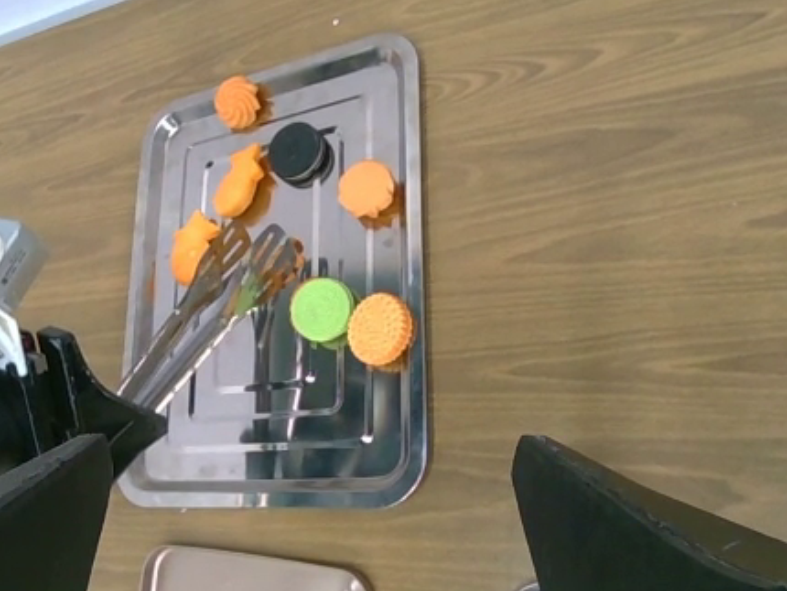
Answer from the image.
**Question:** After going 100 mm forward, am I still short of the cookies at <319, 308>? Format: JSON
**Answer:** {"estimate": true}

